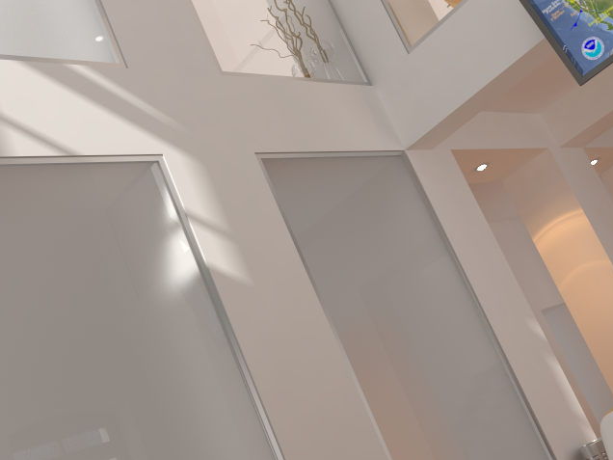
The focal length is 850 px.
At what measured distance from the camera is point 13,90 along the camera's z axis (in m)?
4.59

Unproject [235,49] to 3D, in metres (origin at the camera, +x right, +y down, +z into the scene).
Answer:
(-0.49, -1.25, 5.95)

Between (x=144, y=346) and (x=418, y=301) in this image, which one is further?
(x=418, y=301)

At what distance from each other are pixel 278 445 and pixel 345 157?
7.67 feet

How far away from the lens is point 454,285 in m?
6.16

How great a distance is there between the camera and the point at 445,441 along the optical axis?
5.30m

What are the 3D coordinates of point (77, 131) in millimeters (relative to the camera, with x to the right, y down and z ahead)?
(-1232, -532, 4719)

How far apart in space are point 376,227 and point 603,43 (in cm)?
193

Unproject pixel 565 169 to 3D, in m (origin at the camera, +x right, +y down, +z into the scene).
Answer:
(2.52, -0.59, 8.17)

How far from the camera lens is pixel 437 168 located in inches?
266

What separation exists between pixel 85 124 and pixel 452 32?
282 centimetres

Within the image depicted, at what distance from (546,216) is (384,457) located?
4.12 meters

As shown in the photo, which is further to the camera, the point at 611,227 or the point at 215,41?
the point at 611,227

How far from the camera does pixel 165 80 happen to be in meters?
5.34

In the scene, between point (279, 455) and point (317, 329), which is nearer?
point (279, 455)

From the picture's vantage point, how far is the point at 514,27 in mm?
5831

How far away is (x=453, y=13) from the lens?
6180 mm

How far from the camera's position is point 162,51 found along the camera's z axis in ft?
17.9

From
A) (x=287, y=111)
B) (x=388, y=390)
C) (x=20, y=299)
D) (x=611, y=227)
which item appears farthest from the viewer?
(x=611, y=227)

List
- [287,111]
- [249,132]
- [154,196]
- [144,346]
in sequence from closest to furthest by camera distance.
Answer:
[144,346]
[154,196]
[249,132]
[287,111]

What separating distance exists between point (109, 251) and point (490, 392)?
9.23ft

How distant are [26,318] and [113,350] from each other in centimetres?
43

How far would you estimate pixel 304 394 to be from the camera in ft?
15.6
